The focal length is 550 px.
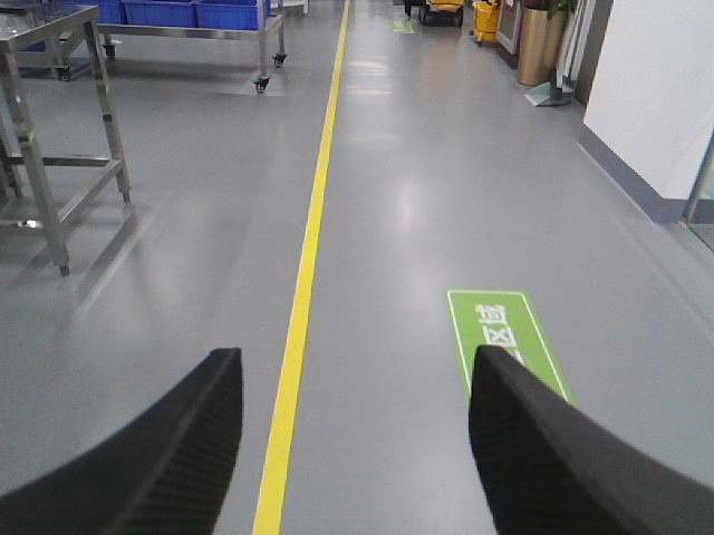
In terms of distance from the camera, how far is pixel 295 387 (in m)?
1.403

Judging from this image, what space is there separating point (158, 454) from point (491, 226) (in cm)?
221.2

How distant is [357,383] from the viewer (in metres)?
1.432

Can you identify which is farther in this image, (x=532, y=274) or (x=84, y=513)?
(x=532, y=274)

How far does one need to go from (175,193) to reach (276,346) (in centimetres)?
129.4

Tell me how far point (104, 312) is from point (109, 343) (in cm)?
16.8

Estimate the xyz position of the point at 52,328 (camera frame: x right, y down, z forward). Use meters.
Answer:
(-0.934, 0.244, 1.721)

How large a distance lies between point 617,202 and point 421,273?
113.8 cm

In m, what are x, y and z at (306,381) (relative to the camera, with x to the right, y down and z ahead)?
(-0.127, 0.343, 1.428)

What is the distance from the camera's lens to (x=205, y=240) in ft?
7.238

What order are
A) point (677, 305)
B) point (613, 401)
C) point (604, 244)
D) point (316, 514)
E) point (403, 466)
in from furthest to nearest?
point (604, 244) → point (677, 305) → point (613, 401) → point (403, 466) → point (316, 514)

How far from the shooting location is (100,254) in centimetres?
208.4

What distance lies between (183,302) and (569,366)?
121.4cm

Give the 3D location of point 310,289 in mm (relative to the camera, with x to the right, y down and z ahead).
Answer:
(-146, 130, 1797)

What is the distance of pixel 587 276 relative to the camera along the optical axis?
6.259ft

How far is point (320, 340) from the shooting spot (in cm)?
156.9

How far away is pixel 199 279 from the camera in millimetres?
1973

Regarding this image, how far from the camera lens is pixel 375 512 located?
111.8 centimetres

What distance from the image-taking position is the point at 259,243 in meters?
2.038

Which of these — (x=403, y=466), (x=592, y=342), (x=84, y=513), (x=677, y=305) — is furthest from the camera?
(x=677, y=305)

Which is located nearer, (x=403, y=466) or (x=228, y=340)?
(x=403, y=466)

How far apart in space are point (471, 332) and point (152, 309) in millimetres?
1025
